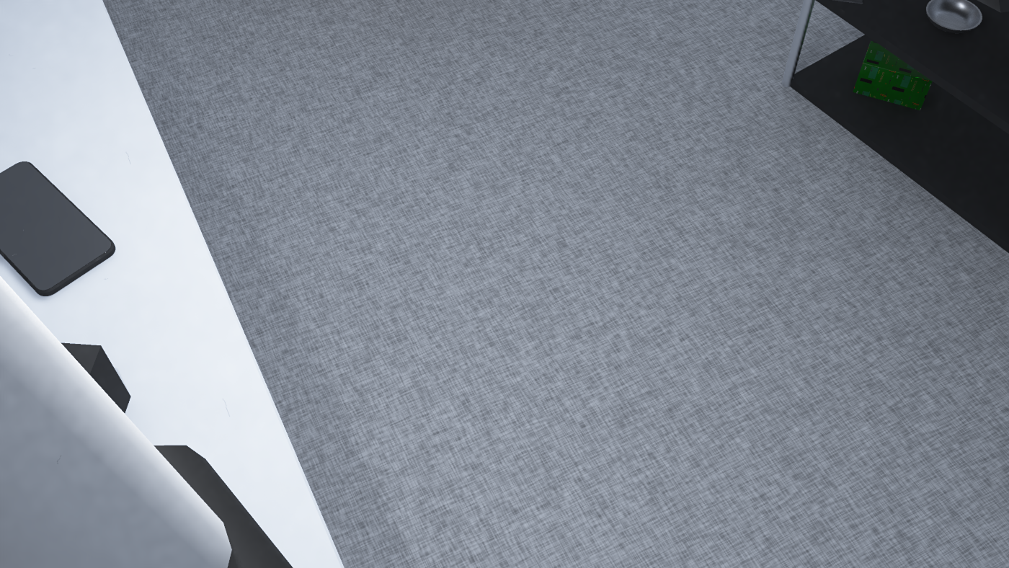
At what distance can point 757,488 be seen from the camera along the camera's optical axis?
1.450 meters

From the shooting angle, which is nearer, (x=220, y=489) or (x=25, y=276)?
(x=220, y=489)

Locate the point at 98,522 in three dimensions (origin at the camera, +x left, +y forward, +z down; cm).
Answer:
(15.0, 37.8, 8.8)

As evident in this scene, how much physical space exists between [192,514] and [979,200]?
5.331 ft

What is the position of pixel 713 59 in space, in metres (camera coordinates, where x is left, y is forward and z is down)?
(-0.409, 1.999, -0.438)

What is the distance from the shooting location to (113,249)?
920 millimetres

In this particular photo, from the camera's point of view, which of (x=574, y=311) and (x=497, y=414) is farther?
(x=574, y=311)

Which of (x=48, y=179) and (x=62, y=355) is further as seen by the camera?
(x=48, y=179)

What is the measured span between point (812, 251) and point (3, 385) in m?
1.548

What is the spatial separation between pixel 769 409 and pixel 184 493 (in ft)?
3.953

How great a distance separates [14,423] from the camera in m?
0.321

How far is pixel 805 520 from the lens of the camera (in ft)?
4.658

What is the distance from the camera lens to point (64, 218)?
93.9 cm

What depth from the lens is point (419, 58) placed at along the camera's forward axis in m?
2.010

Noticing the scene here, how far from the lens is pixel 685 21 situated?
2.070m

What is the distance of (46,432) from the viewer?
33.6 cm

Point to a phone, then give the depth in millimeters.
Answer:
(46, 231), 930 millimeters

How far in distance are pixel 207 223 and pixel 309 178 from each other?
0.633ft
